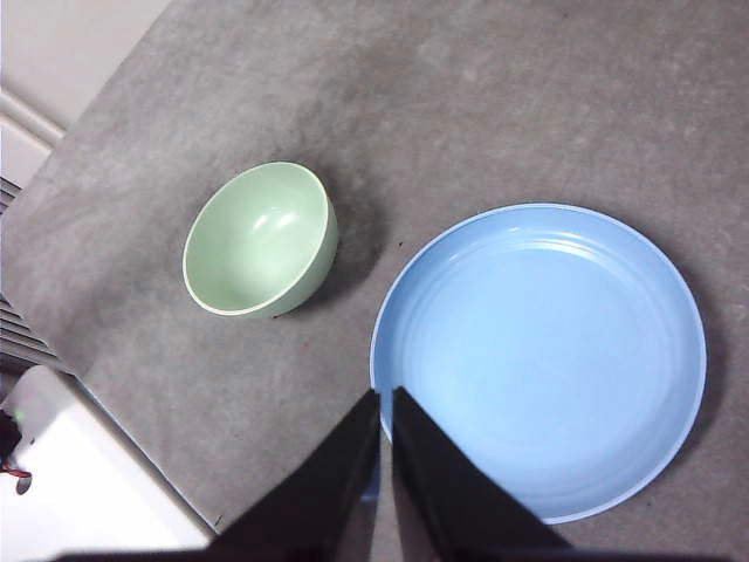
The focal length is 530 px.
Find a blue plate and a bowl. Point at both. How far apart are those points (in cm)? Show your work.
Blue plate: at (542, 330), depth ≈ 34.5 cm
Bowl: at (261, 242), depth ≈ 47.1 cm
Gap in the image plane ≈ 22.3 cm
Depth gap = 47.1 − 34.5 = 12.6 cm
Straight-line distance = √(gap in the image plane² + depth gap²) = √(22.3² + 12.6²) = 25.6 cm
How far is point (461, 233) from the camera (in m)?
0.376
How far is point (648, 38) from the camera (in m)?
0.405
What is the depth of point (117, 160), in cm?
63.5
